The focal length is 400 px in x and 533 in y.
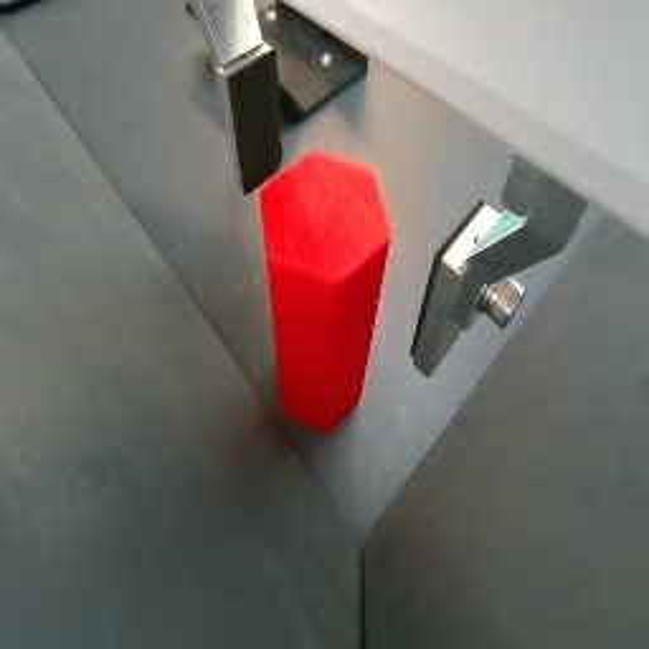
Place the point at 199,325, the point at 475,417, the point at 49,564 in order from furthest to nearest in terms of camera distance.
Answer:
1. the point at 199,325
2. the point at 475,417
3. the point at 49,564

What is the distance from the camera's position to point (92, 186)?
257mm

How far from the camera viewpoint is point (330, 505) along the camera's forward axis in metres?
0.192

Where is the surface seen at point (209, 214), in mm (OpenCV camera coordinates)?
(-77, -59, 281)

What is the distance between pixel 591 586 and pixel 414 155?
0.249m

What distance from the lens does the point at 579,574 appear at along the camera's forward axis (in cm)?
12.0

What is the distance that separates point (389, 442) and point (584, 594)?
106mm

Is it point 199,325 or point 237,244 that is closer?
point 199,325

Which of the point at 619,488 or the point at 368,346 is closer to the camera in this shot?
the point at 619,488

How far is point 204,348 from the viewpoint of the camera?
211 mm

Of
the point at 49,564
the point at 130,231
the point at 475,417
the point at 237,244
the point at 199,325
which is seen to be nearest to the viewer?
the point at 49,564

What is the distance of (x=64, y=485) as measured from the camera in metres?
0.121

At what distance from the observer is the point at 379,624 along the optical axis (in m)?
0.147

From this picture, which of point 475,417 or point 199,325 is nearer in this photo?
point 475,417

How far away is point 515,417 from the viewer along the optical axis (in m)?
0.183

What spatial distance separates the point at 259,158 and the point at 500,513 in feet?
0.468

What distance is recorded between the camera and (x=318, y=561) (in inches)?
6.35

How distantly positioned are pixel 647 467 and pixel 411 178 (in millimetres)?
208

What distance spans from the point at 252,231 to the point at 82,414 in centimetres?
15.7

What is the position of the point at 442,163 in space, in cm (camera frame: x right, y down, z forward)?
(9.7, -9.3, 30.5)

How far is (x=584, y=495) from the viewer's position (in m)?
0.137

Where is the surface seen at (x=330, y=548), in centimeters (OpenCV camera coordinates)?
(0.6, 7.3, 17.2)

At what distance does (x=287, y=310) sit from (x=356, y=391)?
7.3 cm
